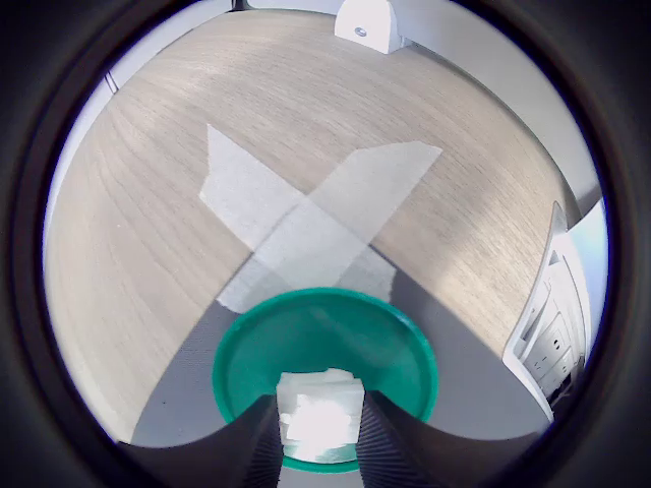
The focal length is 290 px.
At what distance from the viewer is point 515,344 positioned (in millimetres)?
100

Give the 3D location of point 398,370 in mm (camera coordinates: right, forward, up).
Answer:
(26, 96, -44)

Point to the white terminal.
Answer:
(320, 415)

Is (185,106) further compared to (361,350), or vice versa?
(185,106)

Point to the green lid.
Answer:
[305, 337]

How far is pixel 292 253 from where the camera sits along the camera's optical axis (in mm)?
108

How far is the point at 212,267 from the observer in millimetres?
107

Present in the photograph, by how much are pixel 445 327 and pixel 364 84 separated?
124mm

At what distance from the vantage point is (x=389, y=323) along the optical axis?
0.10 m

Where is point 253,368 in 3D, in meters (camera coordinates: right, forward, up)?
(-0.028, 0.097, -0.044)

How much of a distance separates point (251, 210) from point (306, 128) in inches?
1.77

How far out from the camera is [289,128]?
0.12 meters

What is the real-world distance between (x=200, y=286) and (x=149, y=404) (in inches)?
3.39

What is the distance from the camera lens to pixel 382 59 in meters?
0.13

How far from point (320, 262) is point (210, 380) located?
0.228ft

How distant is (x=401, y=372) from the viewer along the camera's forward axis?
96 mm

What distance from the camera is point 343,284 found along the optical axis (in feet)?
0.35
